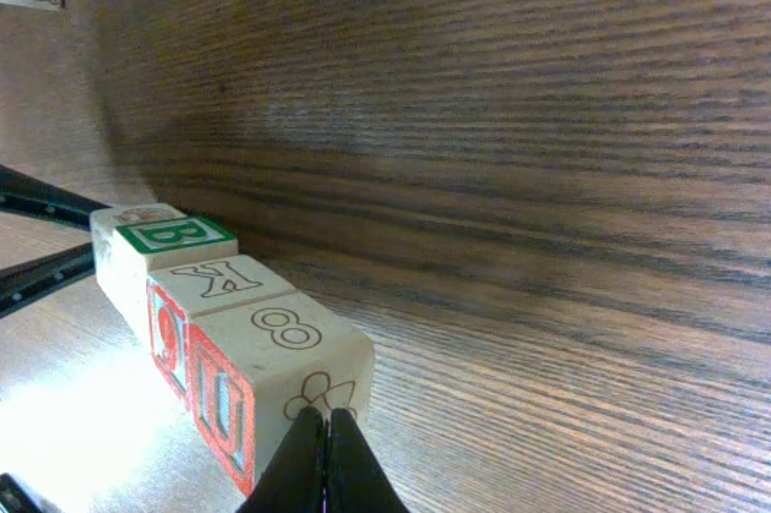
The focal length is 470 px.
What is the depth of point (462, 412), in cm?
12.6
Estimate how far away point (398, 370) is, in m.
0.137
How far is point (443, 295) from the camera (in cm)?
12.2
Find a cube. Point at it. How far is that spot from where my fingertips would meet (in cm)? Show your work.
Where the fingertips would meet: pixel (320, 430), depth ≈ 9.5 cm
Cube: pixel (196, 289), depth ≈ 11.9 cm
Ahead = object depth − fingertip depth = 11.9 − 9.5 = 2.4 cm
Right of the fingertips ≈ -3.2 cm
Down from the fingertips ≈ -2.7 cm
Total distance = √(ahead² + right² + down²) = √(2.4² + (-3.2)² + (-2.7)²) = 4.8 cm
